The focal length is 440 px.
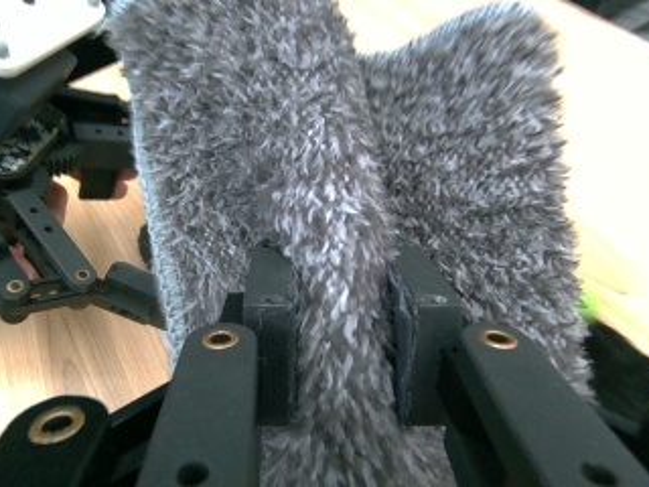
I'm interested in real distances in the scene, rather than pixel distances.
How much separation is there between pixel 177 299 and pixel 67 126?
0.479 feet

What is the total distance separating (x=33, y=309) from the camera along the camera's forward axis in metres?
0.161

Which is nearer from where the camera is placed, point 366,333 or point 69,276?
point 366,333

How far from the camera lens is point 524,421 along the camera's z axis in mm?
55

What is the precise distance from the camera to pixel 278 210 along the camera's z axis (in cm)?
9.0

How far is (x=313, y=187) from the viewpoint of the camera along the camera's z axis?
0.290 ft

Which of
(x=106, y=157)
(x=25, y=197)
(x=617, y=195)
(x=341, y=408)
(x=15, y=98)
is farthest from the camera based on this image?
(x=617, y=195)

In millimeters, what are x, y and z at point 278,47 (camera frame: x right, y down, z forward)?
(-10, -42, 94)

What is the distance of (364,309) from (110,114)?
186 mm

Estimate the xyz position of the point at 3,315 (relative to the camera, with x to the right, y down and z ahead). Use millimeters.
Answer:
(-120, 27, 156)

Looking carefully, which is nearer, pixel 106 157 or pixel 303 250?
pixel 303 250

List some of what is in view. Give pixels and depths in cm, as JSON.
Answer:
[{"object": "cloth", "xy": [274, 130], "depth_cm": 9.3}]

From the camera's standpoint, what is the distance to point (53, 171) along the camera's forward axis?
0.614 feet

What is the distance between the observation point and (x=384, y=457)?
7.4 cm

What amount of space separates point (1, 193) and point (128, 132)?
65 millimetres

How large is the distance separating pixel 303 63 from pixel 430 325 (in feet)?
0.196

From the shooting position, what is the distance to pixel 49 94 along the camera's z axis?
0.161 meters

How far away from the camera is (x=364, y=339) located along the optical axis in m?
0.079
